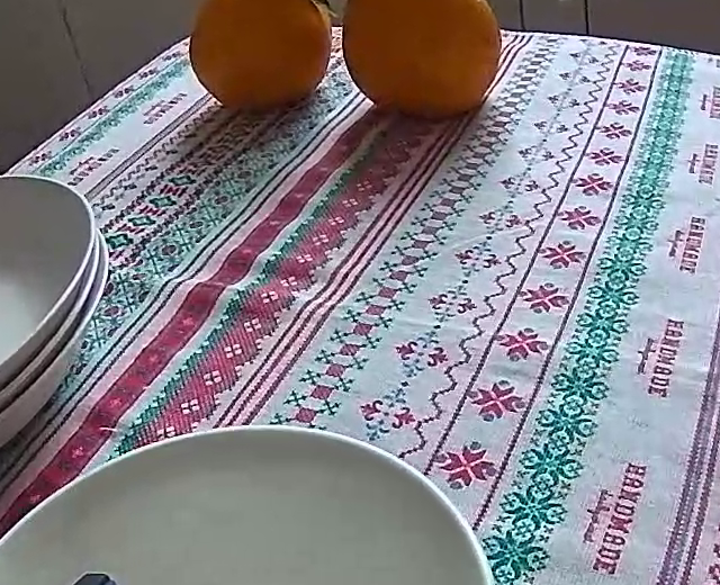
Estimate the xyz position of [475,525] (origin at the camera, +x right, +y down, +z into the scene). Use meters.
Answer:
(0.033, 0.065, 0.228)

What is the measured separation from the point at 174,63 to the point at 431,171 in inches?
9.57

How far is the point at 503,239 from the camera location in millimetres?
337

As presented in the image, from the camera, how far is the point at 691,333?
0.916 ft

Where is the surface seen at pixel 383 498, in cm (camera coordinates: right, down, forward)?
(0.5, 3.9, 15.5)

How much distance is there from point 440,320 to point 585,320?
0.171 feet

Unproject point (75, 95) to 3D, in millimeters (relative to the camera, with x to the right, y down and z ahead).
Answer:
(-490, -358, 1392)

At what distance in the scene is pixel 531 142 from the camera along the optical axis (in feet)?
1.309

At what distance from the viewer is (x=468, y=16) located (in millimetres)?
394

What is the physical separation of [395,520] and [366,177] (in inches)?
10.10

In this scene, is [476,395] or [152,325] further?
[152,325]

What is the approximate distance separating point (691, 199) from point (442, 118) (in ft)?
0.456

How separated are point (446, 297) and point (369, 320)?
3.1 cm

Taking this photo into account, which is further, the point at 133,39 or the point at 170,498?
the point at 133,39

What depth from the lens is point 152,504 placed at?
0.540 feet

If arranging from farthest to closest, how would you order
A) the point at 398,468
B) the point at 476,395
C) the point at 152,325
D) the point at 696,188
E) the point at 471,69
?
the point at 471,69 → the point at 696,188 → the point at 152,325 → the point at 476,395 → the point at 398,468

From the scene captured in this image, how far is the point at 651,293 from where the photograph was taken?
0.983ft

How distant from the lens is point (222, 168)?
0.416m

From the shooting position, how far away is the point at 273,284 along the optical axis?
0.332 meters

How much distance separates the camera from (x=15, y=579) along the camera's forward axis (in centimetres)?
15.0

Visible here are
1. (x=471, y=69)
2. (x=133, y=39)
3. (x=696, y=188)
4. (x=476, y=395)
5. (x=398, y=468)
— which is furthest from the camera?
(x=133, y=39)

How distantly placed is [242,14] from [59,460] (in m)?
0.266

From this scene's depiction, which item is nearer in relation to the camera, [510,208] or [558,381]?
[558,381]
